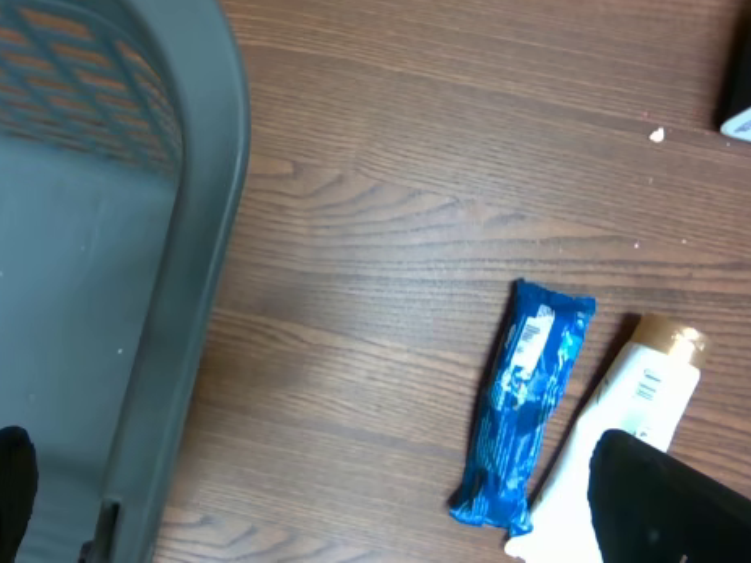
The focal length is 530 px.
* **the basket seen at [17, 109] gripper-relative location:** left 7 inches; up 1 inch; forward 11 inches
* **jaw tip to the white tube seen at [639, 399] distance:** 15 inches
* **distance from camera to the blue packet seen at [550, 320]:** 15 inches
* **side offset the blue packet seen at [550, 320]:** right 7 inches
